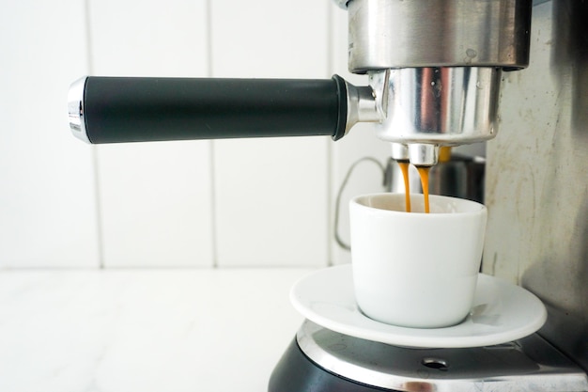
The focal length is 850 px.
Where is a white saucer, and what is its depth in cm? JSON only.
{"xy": [476, 330], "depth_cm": 39.0}
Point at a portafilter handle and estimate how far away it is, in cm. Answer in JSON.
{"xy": [214, 109], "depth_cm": 37.7}
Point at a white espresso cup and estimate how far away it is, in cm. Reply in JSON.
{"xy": [416, 258], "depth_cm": 38.8}
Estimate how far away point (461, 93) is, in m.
0.378
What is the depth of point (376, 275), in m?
0.401
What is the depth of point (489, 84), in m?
0.384
